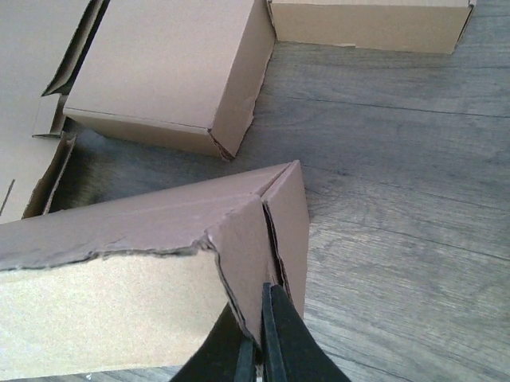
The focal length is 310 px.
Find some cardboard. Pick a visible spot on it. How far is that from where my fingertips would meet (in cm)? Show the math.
Where the fingertips would meet: at (258, 303), depth ≈ 9.5 cm
Cardboard: at (170, 76), depth ≈ 30.4 cm
Forward = object depth - fingertip depth = 30.4 - 9.5 = 20.9 cm
Right of the fingertips ≈ -8.3 cm
Down from the fingertips ≈ -14.7 cm
Straight-line distance = sqrt(forward^2 + right^2 + down^2) = sqrt(20.9^2 + (-8.3)^2 + (-14.7)^2) = 26.9 cm
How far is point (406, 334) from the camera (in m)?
0.246
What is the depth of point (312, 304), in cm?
27.1
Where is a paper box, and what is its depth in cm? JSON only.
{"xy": [45, 39], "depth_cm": 45.8}
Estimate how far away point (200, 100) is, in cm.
28.6
